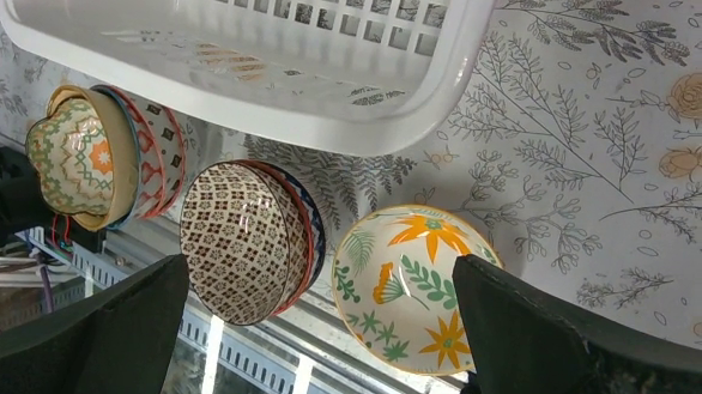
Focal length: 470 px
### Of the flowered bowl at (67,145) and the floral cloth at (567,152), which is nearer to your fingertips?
the floral cloth

